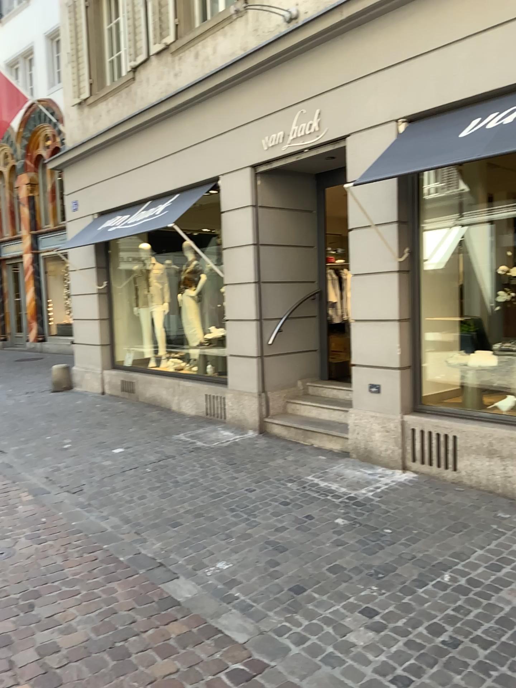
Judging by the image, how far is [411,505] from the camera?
4.09 meters

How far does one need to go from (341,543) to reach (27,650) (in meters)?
1.85

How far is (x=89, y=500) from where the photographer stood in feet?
14.7

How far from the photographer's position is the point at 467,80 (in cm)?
416

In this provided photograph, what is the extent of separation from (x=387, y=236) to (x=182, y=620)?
3.32 meters

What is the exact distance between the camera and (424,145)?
417 cm

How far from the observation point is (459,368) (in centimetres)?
477

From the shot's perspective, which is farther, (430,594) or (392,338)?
(392,338)

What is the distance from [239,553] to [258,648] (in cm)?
94

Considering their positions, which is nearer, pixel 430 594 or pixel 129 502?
pixel 430 594

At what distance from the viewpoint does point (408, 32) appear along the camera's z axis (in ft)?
14.8

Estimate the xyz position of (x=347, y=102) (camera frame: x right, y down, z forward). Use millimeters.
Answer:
(739, -2022, 4848)

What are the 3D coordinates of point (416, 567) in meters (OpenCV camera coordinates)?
(0.88, 1.26, 3.23)

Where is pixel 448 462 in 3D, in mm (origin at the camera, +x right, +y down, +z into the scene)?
(1497, 949, 4539)

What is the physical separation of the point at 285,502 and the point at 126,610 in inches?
64.1

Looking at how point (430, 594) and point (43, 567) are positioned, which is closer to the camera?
point (430, 594)

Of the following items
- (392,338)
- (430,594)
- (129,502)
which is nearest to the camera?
(430,594)

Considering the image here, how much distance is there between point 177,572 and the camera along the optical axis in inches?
130

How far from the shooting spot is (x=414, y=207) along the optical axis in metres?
4.82

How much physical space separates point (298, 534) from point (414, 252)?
8.26 feet

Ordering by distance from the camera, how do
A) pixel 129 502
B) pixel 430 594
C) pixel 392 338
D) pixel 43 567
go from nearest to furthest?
1. pixel 430 594
2. pixel 43 567
3. pixel 129 502
4. pixel 392 338

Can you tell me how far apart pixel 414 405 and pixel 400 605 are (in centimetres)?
223

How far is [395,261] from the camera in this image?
478 centimetres
